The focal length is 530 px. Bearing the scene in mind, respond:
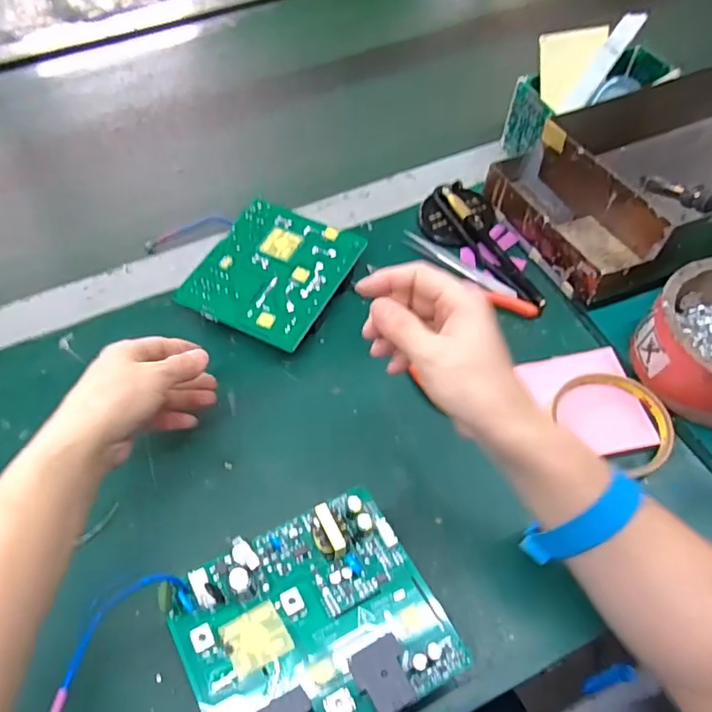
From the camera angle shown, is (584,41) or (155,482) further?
(584,41)

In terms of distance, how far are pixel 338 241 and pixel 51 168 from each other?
347 mm

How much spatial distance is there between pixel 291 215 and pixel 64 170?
0.922ft

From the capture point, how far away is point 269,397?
41.4 centimetres

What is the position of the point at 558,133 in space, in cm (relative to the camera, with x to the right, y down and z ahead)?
(17.2, -18.1, 49.3)

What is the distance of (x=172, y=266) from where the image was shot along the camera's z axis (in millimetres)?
497

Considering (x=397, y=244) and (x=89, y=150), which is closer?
(x=397, y=244)

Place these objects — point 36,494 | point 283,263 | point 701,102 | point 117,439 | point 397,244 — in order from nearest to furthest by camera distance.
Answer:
point 36,494 < point 117,439 < point 283,263 < point 397,244 < point 701,102

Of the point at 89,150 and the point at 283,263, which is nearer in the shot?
the point at 283,263

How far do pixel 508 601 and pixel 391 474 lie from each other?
0.115 metres

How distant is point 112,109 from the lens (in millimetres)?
654

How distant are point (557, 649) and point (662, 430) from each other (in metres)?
0.177

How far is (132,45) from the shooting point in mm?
728

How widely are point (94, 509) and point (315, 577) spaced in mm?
171

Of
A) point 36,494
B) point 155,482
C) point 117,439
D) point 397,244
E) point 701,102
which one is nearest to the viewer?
point 36,494

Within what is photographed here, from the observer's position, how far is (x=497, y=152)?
58.5 cm

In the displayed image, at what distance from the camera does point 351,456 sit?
39.0 cm

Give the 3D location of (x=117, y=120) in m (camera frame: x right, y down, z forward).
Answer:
(-0.268, -0.254, 0.642)

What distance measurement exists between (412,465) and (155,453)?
18.8cm

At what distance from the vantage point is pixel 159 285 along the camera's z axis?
0.482 metres

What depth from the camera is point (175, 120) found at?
0.641 m

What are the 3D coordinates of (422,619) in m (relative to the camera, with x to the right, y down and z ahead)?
(0.036, 0.142, 0.266)

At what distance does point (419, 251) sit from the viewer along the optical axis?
1.661 ft
